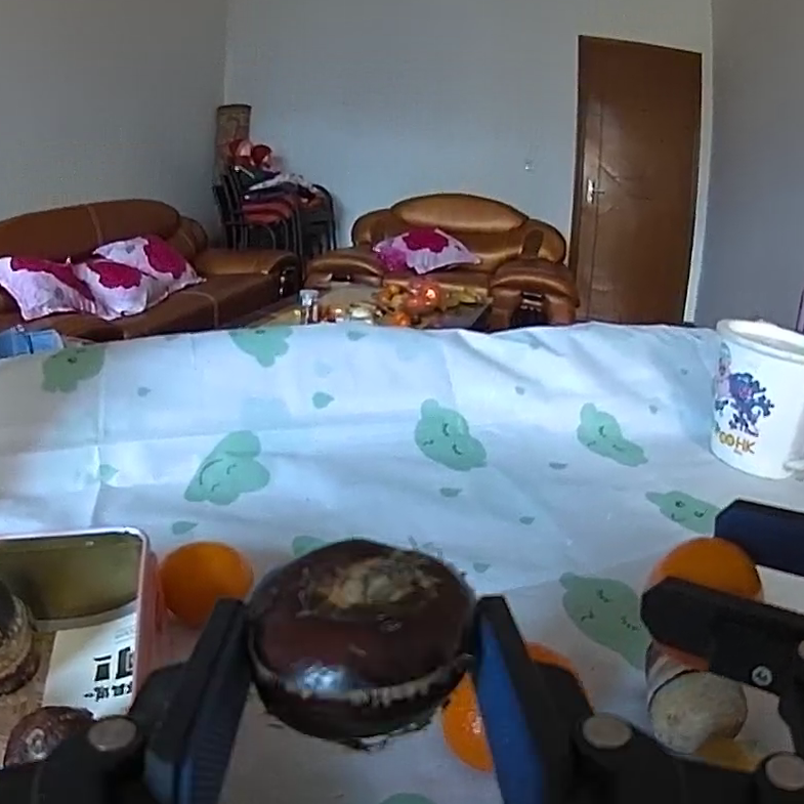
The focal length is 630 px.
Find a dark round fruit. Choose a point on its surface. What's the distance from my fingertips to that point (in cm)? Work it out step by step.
Where the fingertips would meet: at (358, 619), depth ≈ 13.1 cm
Dark round fruit: at (357, 626), depth ≈ 10.2 cm
Forward = object depth − fingertip depth = 10.2 − 13.1 = -2.9 cm
Right of the fingertips ≈ 0.0 cm
Down from the fingertips ≈ -0.6 cm
Straight-line distance = √(forward² + right² + down²) = √((-2.9)² + 0.0² + (-0.6)²) = 3.0 cm
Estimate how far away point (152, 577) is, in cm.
21.3
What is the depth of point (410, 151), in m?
4.021
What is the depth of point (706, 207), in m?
3.632
